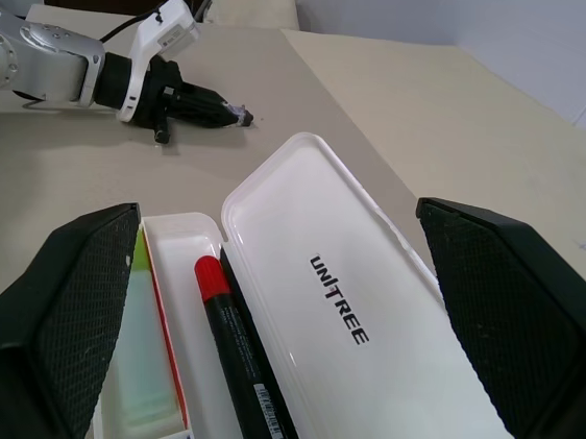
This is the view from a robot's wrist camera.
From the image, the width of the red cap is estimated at 1.6 cm.
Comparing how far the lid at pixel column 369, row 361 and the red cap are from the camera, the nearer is the lid.
